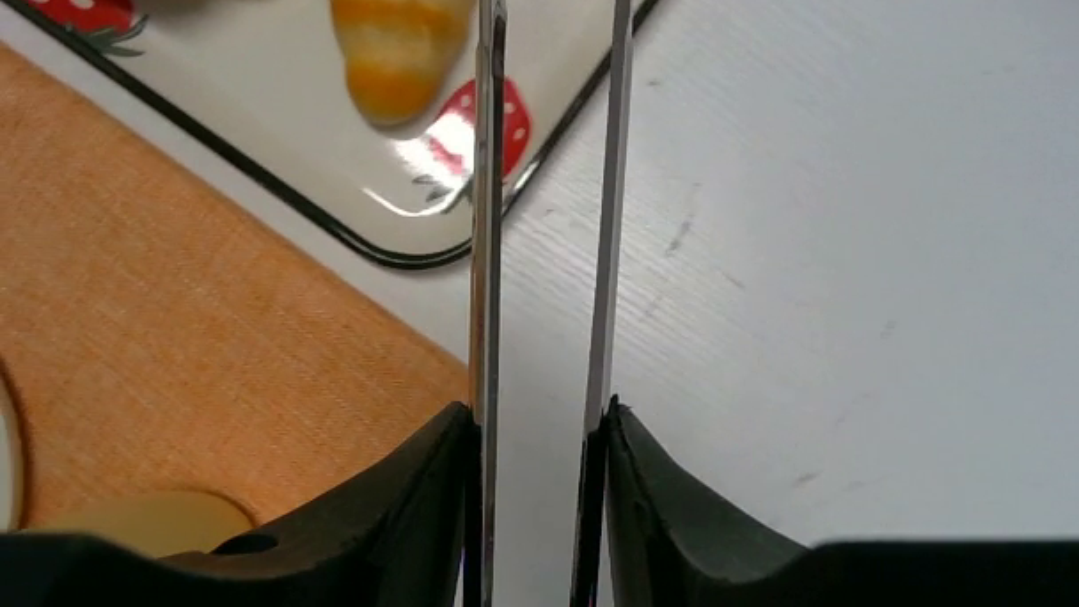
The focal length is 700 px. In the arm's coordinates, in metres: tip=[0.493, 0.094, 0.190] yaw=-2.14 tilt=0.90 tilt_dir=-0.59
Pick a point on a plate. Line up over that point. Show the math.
Plate: pixel (242, 64)
Where the gripper would land: (544, 379)
Offset right in the image ≈ -0.136 m
Offset up in the image ≈ 0.141 m
Image right, in the arm's axes = (cos(yaw), sin(yaw)) = (cos(-2.14), sin(-2.14)) = (-0.539, -0.842)
Image up, in the arm's axes = (-sin(yaw), cos(yaw)) = (0.842, -0.539)
Move = offset right × image right + offset up × image up = -0.136 × (-0.539, -0.842) + 0.141 × (0.842, -0.539) = (0.192, 0.039) m
New position = tip + move = (0.493, 0.094) + (0.192, 0.039) = (0.685, 0.133) m
Distance to move = √(0.192² + 0.039²) = 0.196 m
Lined up before moving (within 0.02 m)? 0.196 ≥ 0.02, so no
